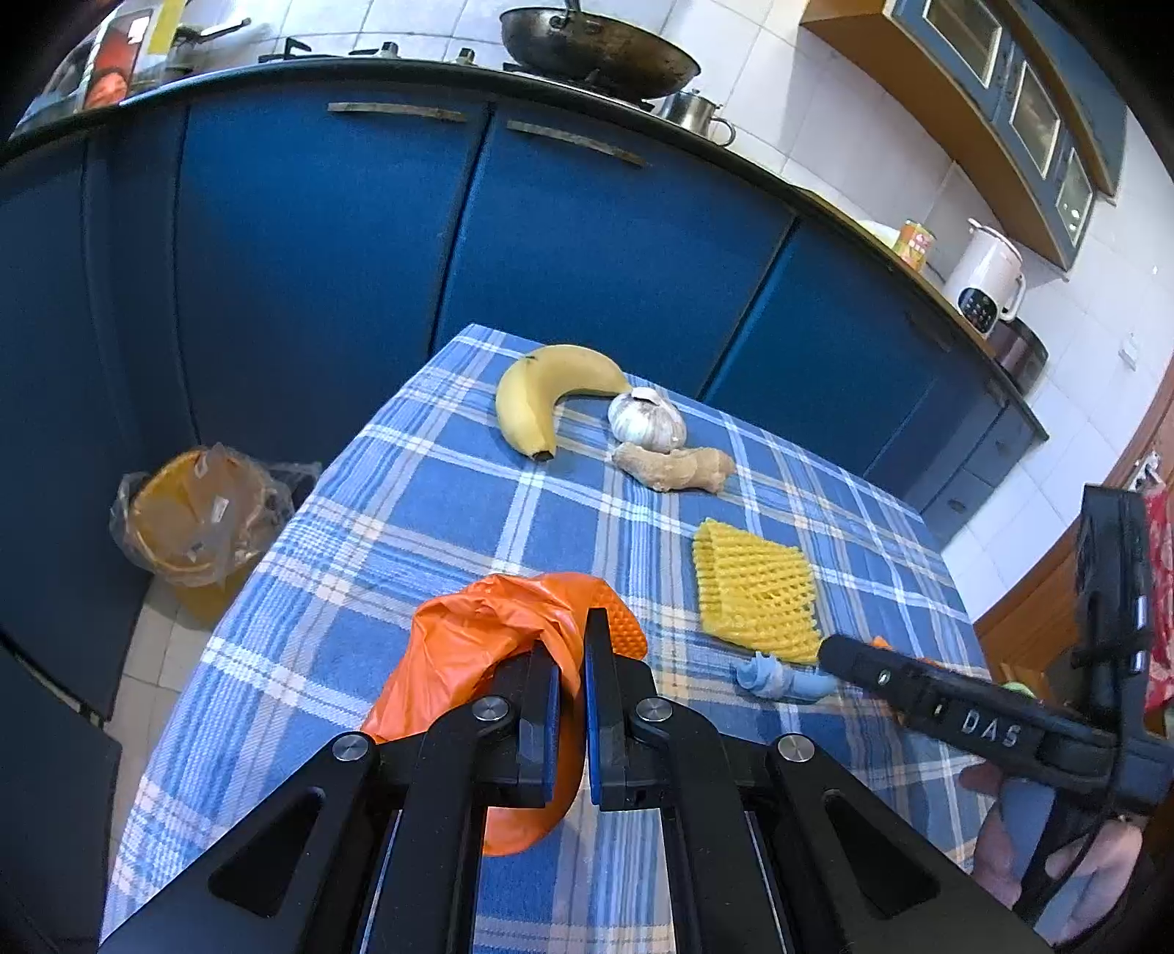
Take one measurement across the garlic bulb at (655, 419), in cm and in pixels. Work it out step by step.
Real size ~ 5.5 cm
Edge pixels: (608, 408), (686, 427)
Size in pixels = sqrt((686 - 608)**2 + (427 - 408)**2) = 80 px
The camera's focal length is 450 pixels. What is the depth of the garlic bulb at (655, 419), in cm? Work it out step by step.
Depth = focal length * real size / size in pixels = 450 * 5.5 / 80 = 30.9 cm
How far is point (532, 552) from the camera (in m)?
0.218
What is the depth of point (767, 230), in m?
0.453
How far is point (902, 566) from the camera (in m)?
0.326
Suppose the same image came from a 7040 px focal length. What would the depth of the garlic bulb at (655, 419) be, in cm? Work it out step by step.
Depth = focal length * real size / size in pixels = 7040 * 5.5 / 80 = 484.0 cm
